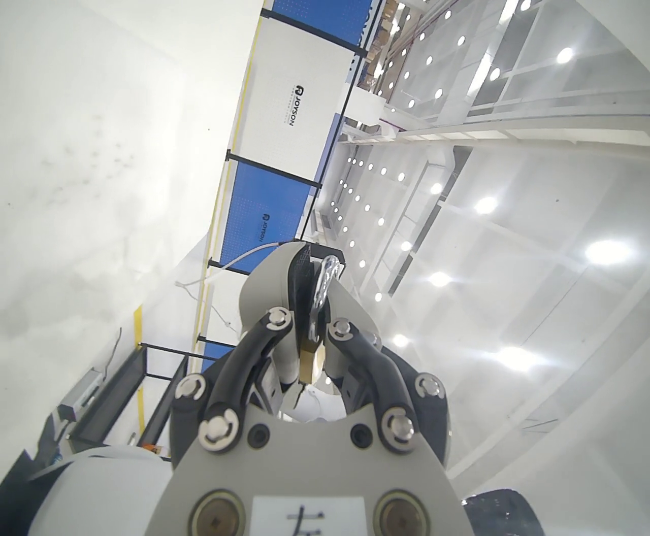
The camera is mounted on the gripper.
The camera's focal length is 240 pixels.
How far does the spot at <310, 197> sit from the spot at <508, 411> (m)? 5.96 meters.
Please report the distance between the lens and the spot at <555, 62>. (Unit: m) 4.95 meters.
Can you tell if the spot at <317, 137> is closer to the camera than the spot at <508, 411>? Yes.
I need to know: is the spot at <310, 197> over 2 meters from the camera? Yes.
Distance of the spot at <324, 224> from camera < 10 meters? No.
From this vantage point, how far off is the spot at <323, 1> (m)? 2.12 meters.
Please tell me the depth of the spot at <251, 205> as seen from the camera. (Unit: m) 3.11 meters.
